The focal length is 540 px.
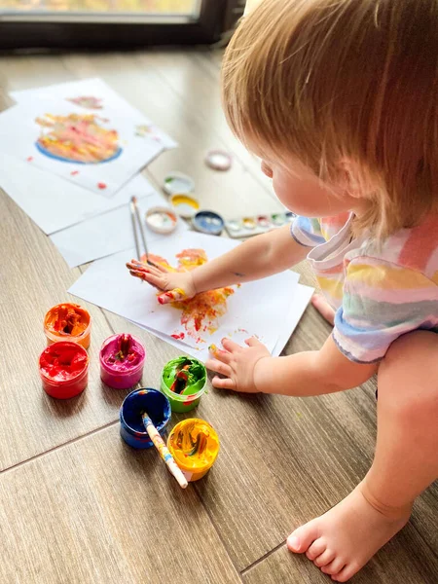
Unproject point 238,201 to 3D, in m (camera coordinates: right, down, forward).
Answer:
(0.04, -0.20, 1.17)

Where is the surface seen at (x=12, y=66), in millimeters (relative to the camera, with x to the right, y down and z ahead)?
(-518, -564, 1349)

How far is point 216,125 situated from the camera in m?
1.36

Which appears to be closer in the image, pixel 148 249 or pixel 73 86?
pixel 148 249

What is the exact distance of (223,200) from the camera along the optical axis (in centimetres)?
116

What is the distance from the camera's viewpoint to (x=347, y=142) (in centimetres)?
49

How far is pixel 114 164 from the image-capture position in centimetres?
115

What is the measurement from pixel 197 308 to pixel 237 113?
0.44m

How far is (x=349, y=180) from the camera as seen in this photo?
0.54m

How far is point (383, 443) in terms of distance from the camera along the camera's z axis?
26.0 inches

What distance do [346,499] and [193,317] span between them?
14.4 inches

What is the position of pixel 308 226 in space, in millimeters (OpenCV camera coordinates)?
(140, -103, 844)

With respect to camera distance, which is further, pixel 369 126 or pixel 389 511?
pixel 389 511

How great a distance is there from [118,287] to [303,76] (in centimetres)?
55

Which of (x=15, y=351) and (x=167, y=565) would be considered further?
(x=15, y=351)

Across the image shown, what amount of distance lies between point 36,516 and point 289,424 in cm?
37

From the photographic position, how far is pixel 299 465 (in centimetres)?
77

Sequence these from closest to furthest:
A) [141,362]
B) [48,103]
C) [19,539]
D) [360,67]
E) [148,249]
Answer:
1. [360,67]
2. [19,539]
3. [141,362]
4. [148,249]
5. [48,103]

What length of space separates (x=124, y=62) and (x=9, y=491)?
120 centimetres

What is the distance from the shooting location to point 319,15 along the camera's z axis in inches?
18.1

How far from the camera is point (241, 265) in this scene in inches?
36.0

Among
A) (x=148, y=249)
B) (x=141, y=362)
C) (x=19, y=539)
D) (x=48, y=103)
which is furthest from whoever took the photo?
(x=48, y=103)

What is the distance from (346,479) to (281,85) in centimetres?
55
